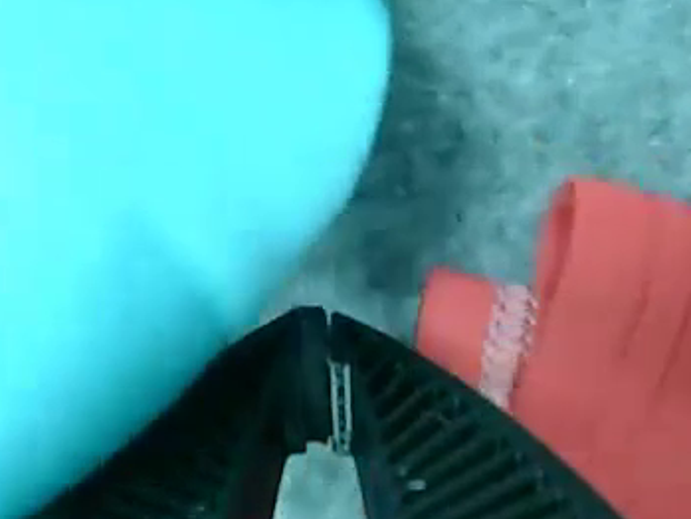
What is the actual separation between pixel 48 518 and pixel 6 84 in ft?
0.136

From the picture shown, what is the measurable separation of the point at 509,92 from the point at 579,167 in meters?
0.016

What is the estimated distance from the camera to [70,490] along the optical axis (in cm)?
9.2

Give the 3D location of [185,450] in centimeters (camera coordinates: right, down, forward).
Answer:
(-1.7, 2.0, 10.0)

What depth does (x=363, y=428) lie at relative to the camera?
0.360ft

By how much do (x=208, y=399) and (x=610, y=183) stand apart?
6.4cm

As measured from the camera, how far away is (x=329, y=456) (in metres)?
0.147

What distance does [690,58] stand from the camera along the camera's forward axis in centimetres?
12.7

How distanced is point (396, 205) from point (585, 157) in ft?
0.095

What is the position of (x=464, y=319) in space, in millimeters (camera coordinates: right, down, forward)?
(17, 9, 133)

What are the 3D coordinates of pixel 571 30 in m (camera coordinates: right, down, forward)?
(0.032, -0.033, 0.126)

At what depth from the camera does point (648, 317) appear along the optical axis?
5.16 inches

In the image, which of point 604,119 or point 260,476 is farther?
point 604,119

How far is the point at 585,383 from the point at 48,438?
80mm

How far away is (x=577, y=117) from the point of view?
0.130 metres

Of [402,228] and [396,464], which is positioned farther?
[402,228]

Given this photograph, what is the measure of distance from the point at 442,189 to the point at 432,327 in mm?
21

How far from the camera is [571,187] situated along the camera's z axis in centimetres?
12.9

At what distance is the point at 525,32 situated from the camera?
12.6 centimetres

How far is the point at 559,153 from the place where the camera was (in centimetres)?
13.2

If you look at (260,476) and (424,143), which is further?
(424,143)
